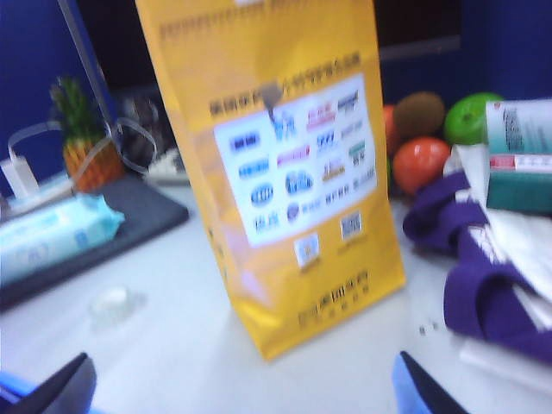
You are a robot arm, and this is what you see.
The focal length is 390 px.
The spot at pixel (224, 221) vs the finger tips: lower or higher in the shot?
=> higher
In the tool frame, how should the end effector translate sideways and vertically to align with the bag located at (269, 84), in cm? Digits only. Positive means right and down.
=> (-0.1, -2.2)
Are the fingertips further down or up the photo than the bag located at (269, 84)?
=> down
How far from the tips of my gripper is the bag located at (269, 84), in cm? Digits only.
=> 17.3
